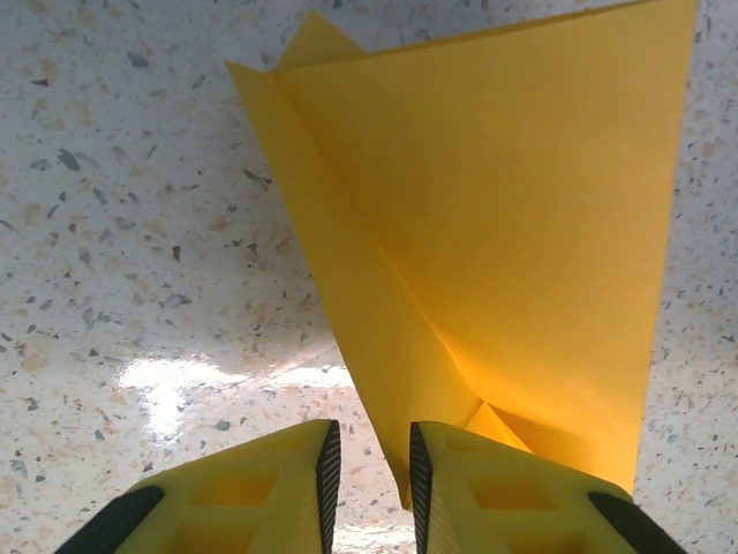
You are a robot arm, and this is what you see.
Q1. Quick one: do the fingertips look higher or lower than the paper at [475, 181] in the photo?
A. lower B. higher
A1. A

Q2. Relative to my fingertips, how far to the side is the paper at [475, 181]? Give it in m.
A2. Right 0.020 metres

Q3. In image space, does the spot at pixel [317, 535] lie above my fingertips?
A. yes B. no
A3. B

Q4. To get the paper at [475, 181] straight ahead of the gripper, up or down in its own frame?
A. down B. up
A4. B

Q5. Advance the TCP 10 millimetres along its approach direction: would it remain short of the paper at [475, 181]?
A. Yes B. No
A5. A

